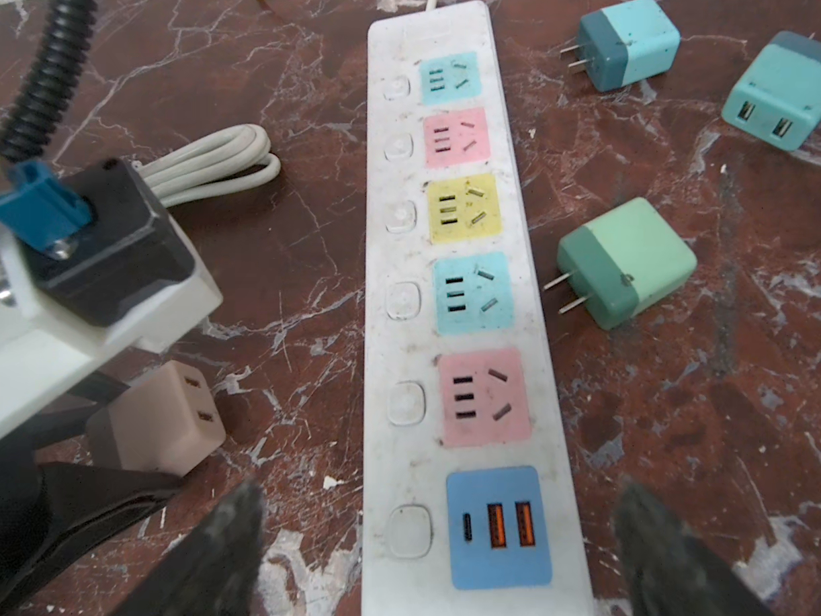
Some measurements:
Q: Along the gripper's pointing direction, would the teal plug at (797, 77) lie beyond a 10 cm advance? True or false?
A: True.
Q: I need to point straight at the teal plug at (797, 77). How much left/right, how much up/down in cm? A rough figure will do. Answer in a sentence.
A: Move 18 cm right and 5 cm up.
Q: pointing at the white power strip: required horizontal and vertical move
Give it in cm. A rough figure will do. Answer in a sentence.
A: You'd go 2 cm right and 8 cm down.
Q: Ignoring left-right and up-down, how far ahead of the fingers along the gripper's pointing direction is the green plug cube in cm? A rough figure will do. Tell me briefly.
A: The green plug cube: 11 cm.
